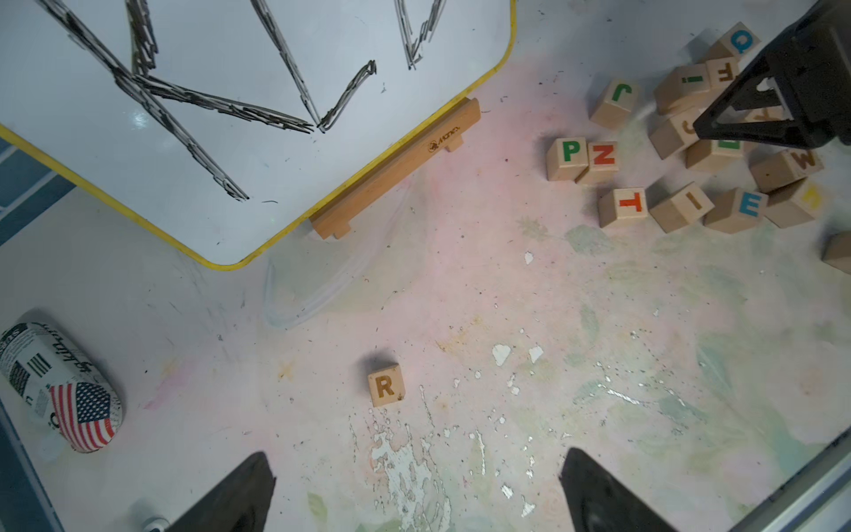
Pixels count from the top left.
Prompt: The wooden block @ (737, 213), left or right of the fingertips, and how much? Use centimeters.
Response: right by 30.4 centimeters

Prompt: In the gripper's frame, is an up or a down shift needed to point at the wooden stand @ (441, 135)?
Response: up

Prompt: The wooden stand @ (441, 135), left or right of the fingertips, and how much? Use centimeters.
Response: right by 2.4 centimeters

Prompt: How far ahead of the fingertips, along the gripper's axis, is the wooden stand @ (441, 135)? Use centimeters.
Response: 24.7 centimeters

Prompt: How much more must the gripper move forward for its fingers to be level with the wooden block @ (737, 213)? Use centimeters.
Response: 21.8 centimeters

